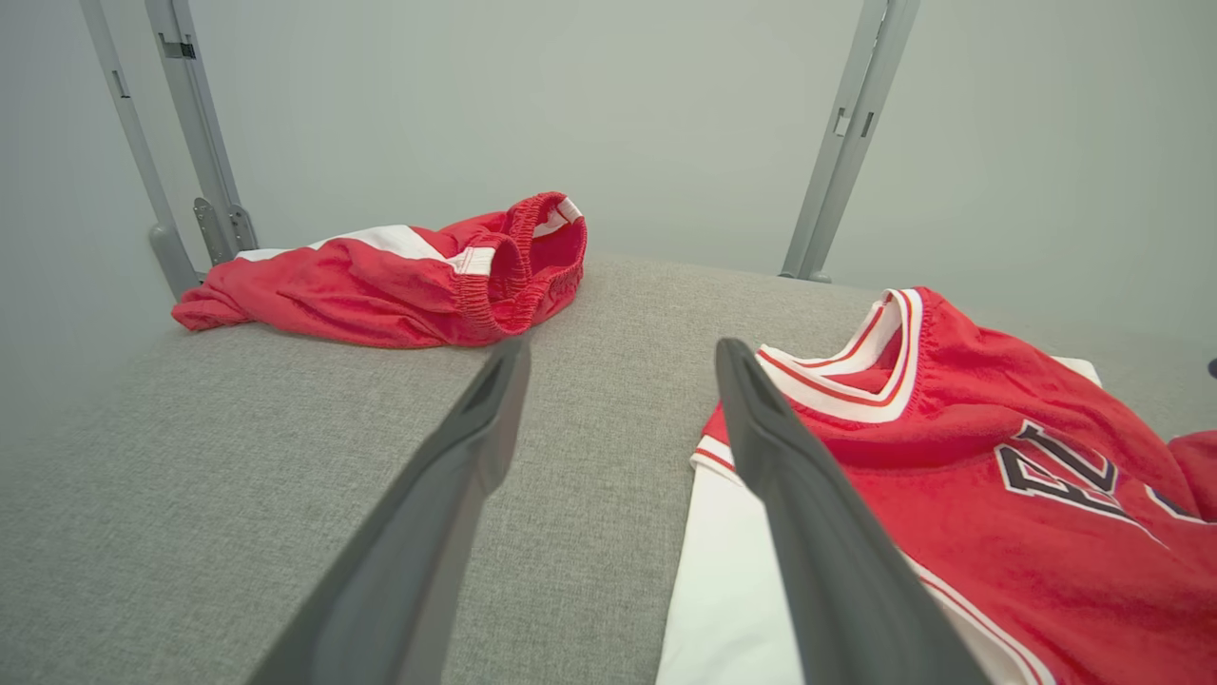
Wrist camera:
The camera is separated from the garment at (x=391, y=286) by 29.3 centimeters.
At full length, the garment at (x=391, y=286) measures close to 28.0 centimeters.
